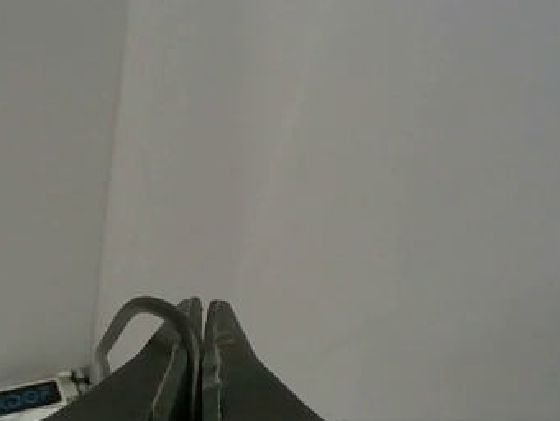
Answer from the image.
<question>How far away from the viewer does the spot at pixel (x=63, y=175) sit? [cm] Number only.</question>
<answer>60.3</answer>
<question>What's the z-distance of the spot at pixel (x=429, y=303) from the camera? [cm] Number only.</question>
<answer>29.6</answer>
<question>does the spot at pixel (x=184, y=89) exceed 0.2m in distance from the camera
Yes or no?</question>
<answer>yes</answer>
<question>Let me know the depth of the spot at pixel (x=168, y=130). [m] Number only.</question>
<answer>0.504</answer>
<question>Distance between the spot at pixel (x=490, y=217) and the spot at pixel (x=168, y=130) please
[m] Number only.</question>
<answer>0.302</answer>
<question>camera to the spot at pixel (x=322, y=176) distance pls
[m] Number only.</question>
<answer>0.350</answer>
